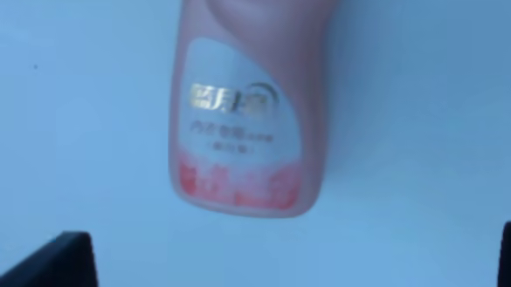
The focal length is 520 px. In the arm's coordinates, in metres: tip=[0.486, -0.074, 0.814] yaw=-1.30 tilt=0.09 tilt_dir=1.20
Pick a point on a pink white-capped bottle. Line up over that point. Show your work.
Pink white-capped bottle: at (247, 133)
Where the gripper would land: (304, 148)
Offset right in the image ≈ -0.019 m
Offset up in the image ≈ 0.006 m
Image right, in the arm's axes = (cos(yaw), sin(yaw)) = (cos(-1.30), sin(-1.30)) = (0.267, -0.964)
Image up, in the arm's axes = (-sin(yaw), cos(yaw)) = (0.964, 0.267)
Move = offset right × image right + offset up × image up = -0.019 × (0.267, -0.964) + 0.006 × (0.964, 0.267) = (0.001, 0.020) m
New position = tip + move = (0.486, -0.074) + (0.001, 0.020) = (0.487, -0.054) m
Distance to move = √(0.001² + 0.020²) = 0.02002 m
Lined up to begin with (within 0.02 m)? 0.02002 ≥ 0.02, so no
